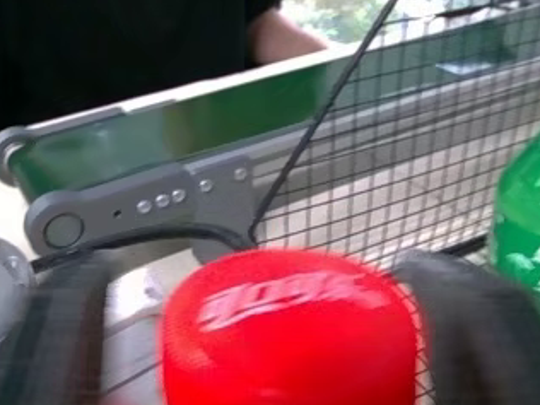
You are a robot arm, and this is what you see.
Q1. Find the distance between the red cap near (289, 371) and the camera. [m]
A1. I'd estimate 0.070 meters.

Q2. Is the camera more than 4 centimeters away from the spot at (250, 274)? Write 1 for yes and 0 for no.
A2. 1

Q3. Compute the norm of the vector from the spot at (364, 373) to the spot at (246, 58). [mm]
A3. Approximately 944 millimeters.

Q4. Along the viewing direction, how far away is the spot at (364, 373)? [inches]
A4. Depth: 2.8 inches.

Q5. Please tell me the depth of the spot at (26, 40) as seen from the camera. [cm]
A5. Estimated at 72.8 centimeters.

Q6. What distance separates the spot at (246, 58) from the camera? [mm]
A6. Its depth is about 986 millimeters.

